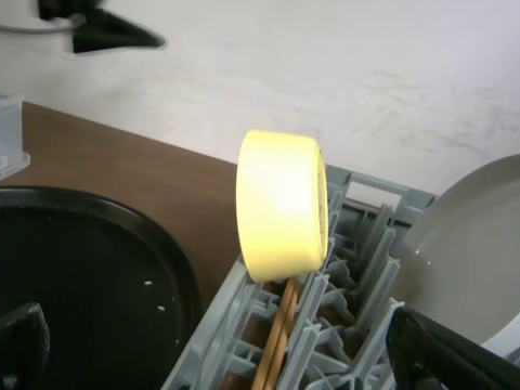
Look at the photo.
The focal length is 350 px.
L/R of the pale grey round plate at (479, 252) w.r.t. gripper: right
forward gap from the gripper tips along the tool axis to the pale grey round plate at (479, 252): 0.157 m
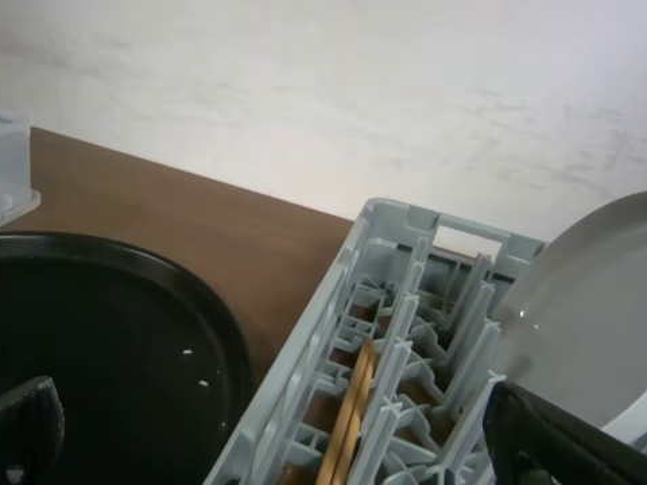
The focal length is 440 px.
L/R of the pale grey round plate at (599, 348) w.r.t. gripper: right
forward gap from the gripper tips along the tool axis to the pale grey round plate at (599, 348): 0.136 m
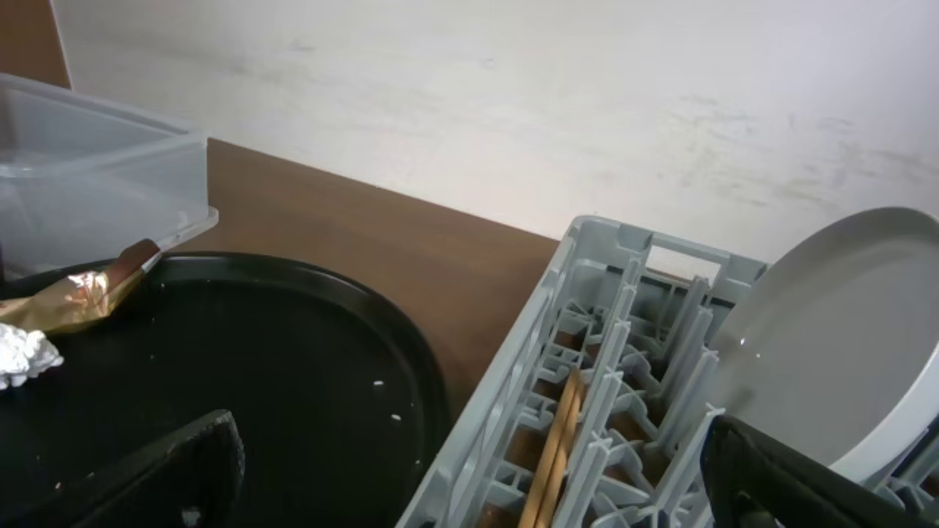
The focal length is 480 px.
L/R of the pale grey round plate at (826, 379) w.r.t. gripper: right
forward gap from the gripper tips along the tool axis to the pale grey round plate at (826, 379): 0.136 m
